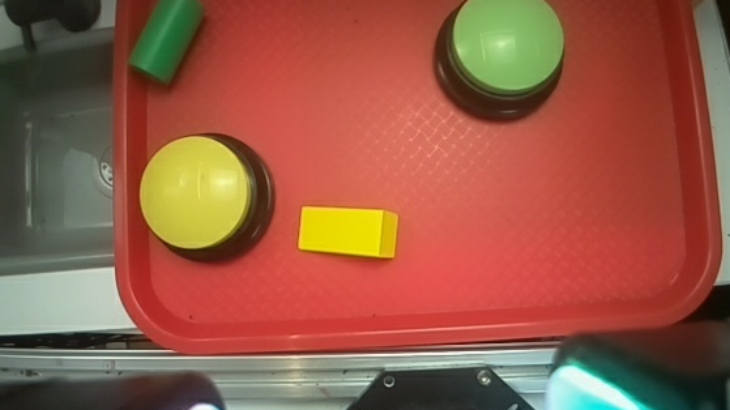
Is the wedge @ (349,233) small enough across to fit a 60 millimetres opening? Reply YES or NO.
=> YES
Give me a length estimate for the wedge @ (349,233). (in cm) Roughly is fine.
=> Roughly 7 centimetres at its longest.
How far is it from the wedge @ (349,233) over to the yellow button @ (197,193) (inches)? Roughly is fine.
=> roughly 4 inches
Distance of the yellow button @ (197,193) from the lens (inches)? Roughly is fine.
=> That's 10 inches.
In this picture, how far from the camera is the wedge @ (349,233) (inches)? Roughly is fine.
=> I'd say 11 inches.
